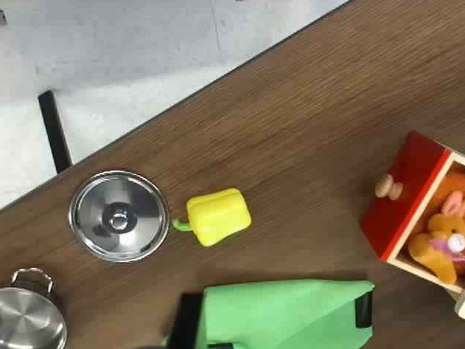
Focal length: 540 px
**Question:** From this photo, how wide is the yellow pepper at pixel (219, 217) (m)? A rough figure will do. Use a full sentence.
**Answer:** In reality, the yellow pepper at pixel (219, 217) is 0.05m wide.

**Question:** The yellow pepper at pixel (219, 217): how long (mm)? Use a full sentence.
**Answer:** End to end, the yellow pepper at pixel (219, 217) spans about 72mm.

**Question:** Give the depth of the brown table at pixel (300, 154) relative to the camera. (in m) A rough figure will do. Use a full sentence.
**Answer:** The range from the camera to the brown table at pixel (300, 154) is 0.55m.

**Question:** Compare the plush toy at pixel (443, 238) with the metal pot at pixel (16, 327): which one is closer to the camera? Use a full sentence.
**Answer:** Of the two, the plush toy at pixel (443, 238) and the metal pot at pixel (16, 327), the one nearest the camera is the plush toy.

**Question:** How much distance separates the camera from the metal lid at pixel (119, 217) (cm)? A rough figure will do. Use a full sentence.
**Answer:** The range from the camera to the metal lid at pixel (119, 217) is 56cm.

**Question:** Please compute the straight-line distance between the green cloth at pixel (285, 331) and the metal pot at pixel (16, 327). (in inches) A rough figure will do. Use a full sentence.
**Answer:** The distance of the green cloth at pixel (285, 331) from the metal pot at pixel (16, 327) is about 12in.

